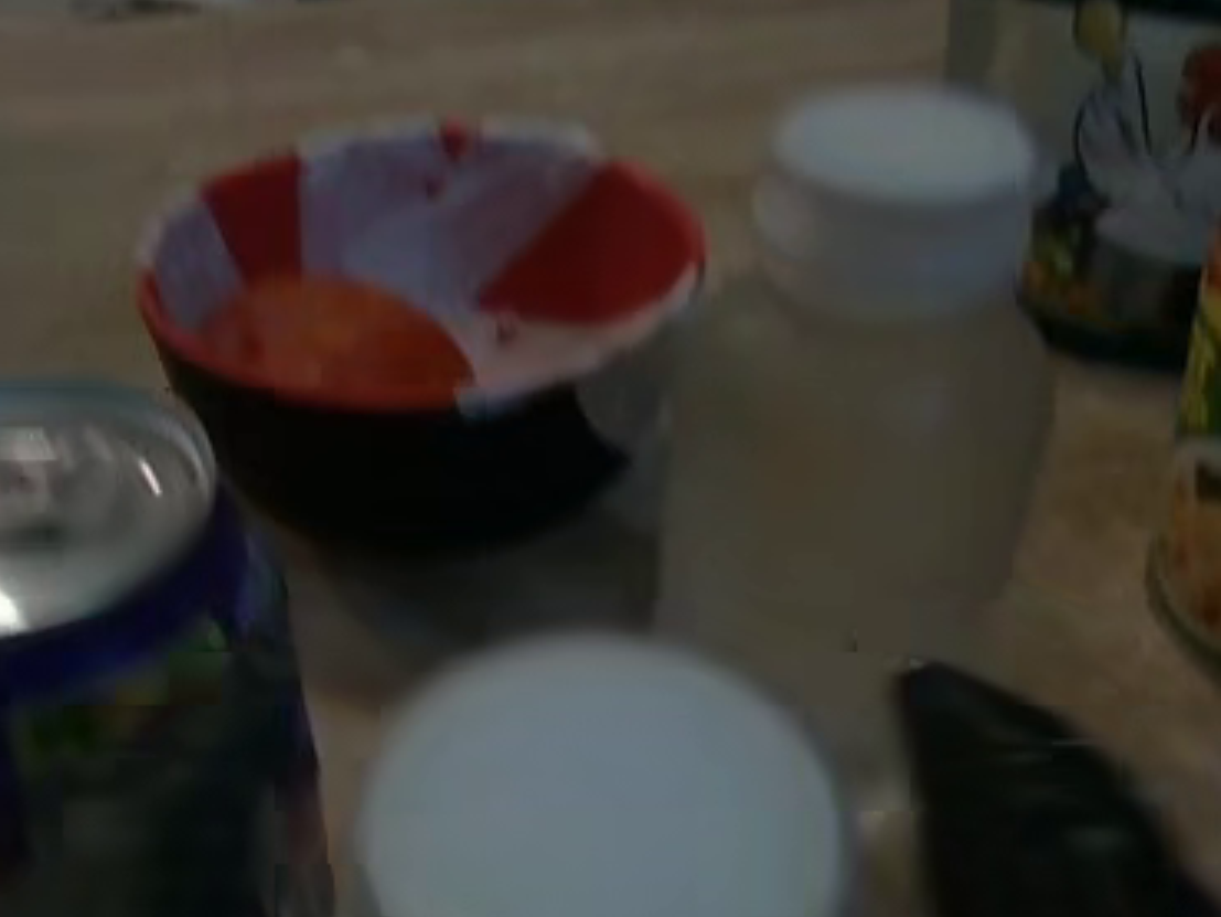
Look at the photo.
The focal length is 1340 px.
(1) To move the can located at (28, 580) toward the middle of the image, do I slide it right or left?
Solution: right
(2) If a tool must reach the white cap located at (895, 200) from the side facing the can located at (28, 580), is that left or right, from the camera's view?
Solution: left
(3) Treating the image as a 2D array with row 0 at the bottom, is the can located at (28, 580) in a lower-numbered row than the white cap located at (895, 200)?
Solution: yes
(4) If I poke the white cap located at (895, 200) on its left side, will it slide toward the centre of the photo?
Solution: no
